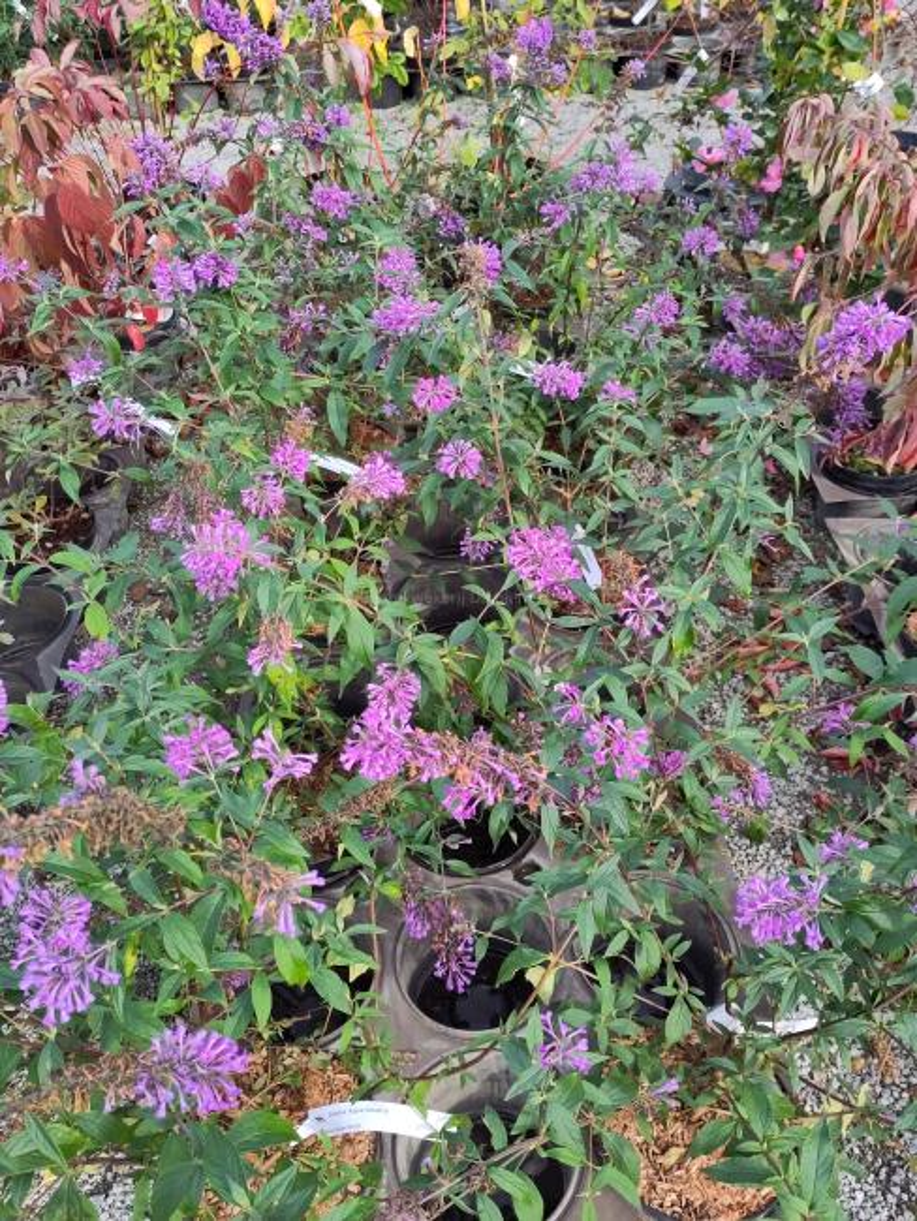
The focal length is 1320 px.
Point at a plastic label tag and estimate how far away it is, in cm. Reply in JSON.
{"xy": [373, 1120], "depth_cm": 103.5}
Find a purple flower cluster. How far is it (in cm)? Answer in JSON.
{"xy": [59, 955], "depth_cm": 87.8}
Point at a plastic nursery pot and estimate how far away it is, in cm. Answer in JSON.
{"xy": [483, 985], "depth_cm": 140.5}
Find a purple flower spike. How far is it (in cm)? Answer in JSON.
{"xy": [190, 1073], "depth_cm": 87.4}
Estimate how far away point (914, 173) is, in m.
1.531
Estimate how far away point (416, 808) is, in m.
1.257
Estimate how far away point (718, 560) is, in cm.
127.1
